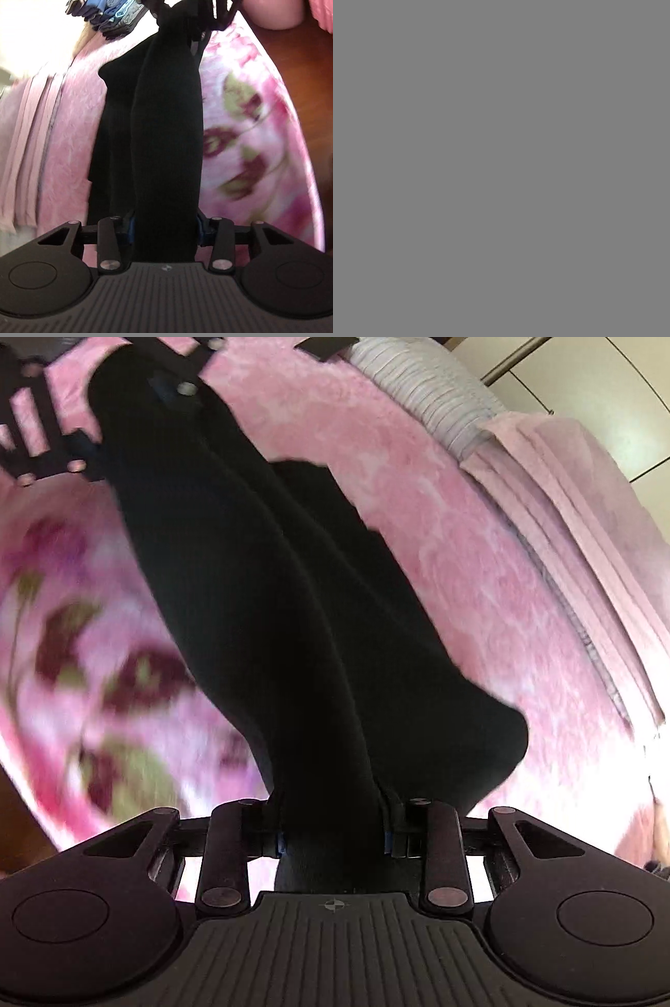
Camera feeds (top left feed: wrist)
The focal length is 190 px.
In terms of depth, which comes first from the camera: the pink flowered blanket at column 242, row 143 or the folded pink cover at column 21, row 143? The pink flowered blanket
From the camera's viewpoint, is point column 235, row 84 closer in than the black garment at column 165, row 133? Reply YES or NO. NO
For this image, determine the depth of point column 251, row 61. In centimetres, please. 19.2 centimetres
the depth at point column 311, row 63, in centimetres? 57.5 centimetres
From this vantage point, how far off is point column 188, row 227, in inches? 4.3 inches
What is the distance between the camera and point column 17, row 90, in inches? 26.0 inches
